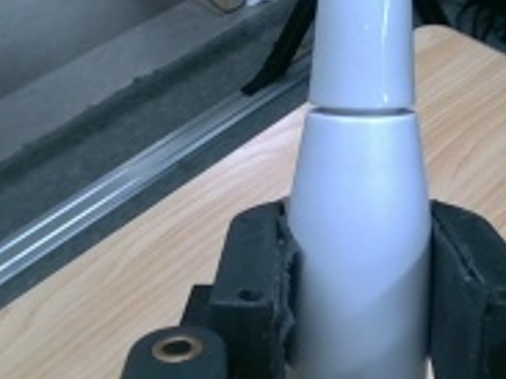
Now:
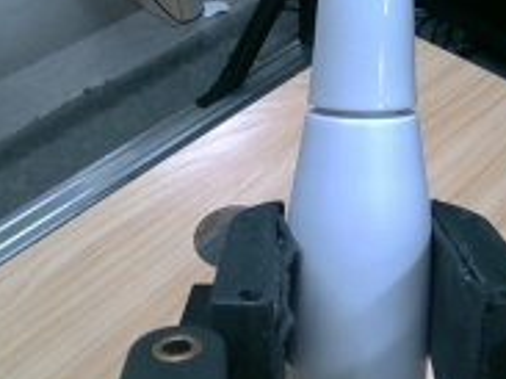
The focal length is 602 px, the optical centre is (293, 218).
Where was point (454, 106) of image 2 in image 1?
[498, 101]
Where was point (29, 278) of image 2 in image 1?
[118, 257]
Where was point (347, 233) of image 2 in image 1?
moved
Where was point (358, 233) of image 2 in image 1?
moved
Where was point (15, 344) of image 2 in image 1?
[110, 314]
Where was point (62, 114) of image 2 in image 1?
[113, 103]
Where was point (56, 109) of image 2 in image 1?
[108, 98]
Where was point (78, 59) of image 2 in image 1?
[128, 49]
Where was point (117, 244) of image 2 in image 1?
[193, 229]
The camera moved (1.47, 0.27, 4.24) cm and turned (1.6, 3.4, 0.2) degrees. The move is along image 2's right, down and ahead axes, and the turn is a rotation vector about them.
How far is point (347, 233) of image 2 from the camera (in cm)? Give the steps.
Same point in image 1: it moved, so can't triangulate
Depth by eye ≈ 9.0 cm
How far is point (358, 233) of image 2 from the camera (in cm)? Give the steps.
Same point in image 1: it moved, so can't triangulate
Depth by eye ≈ 8.9 cm
